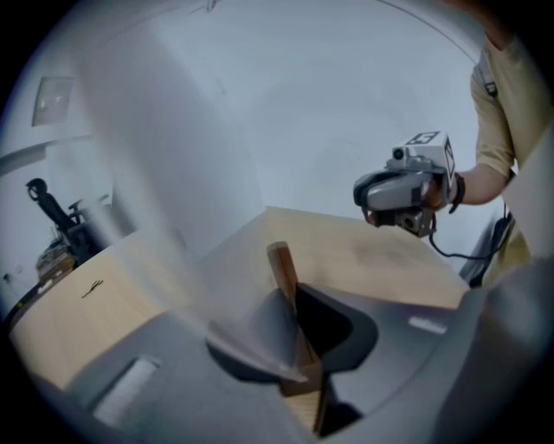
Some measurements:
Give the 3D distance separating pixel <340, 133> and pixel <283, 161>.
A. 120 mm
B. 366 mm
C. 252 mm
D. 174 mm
C. 252 mm
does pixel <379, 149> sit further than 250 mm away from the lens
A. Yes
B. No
A. Yes
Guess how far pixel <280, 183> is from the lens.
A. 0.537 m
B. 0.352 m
A. 0.537 m
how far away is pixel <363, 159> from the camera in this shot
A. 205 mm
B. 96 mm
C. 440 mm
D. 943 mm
C. 440 mm
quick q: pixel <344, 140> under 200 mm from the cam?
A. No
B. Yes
A. No
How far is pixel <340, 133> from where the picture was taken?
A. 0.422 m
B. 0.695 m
A. 0.422 m
